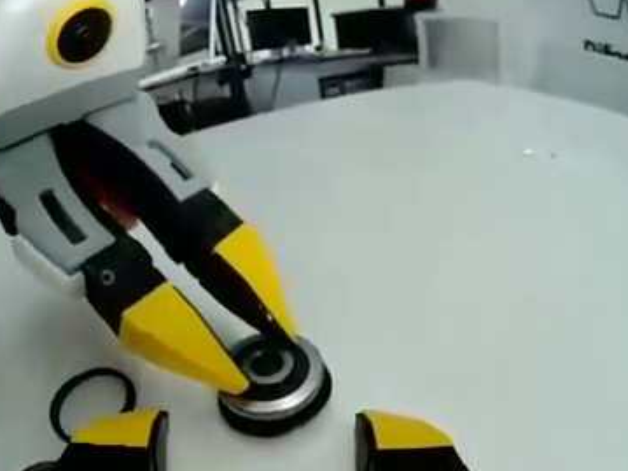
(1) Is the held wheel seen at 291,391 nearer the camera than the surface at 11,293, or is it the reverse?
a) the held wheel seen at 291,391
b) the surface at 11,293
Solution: a
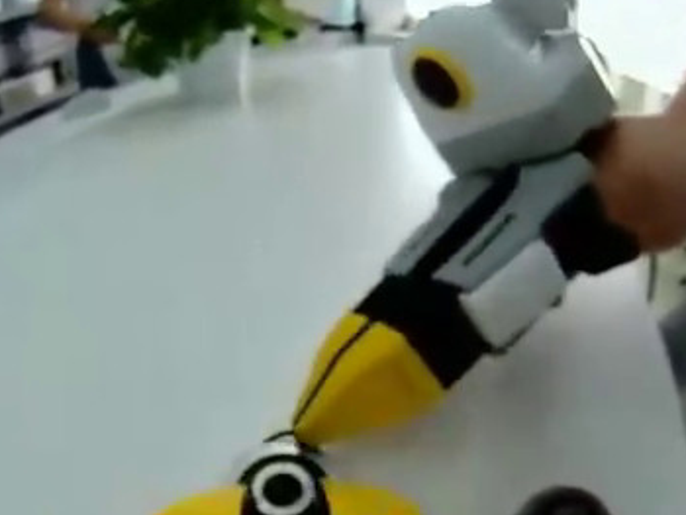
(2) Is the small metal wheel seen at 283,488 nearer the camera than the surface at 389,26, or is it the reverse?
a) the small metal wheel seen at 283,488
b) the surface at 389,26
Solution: a
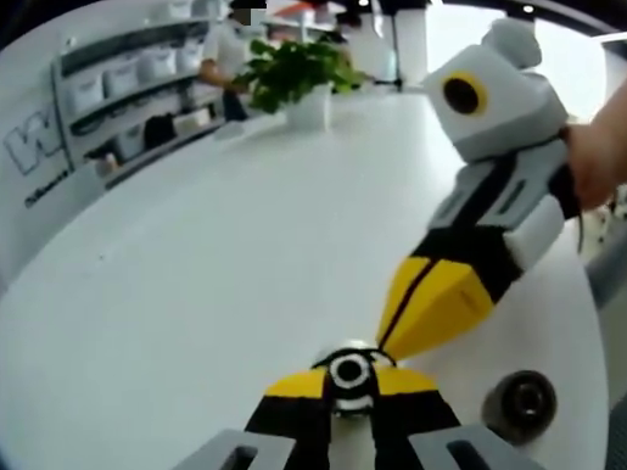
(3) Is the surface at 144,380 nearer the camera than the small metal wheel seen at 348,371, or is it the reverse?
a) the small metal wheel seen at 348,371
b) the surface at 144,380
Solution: a
